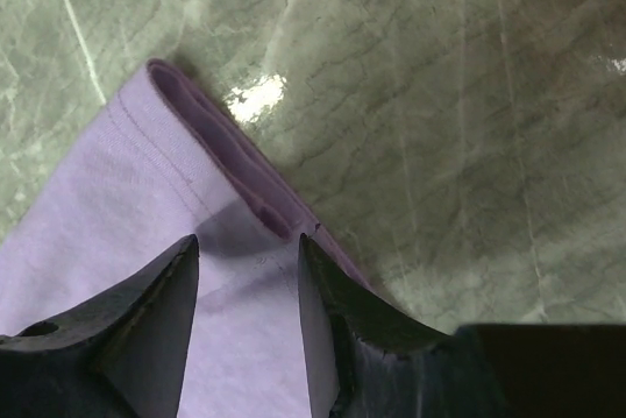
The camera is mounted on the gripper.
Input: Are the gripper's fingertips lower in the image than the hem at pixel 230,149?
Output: Yes.
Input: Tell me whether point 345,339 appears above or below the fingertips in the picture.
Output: In the picture, point 345,339 is below the fingertips.
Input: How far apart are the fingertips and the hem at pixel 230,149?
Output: Estimated at 3.3 cm.
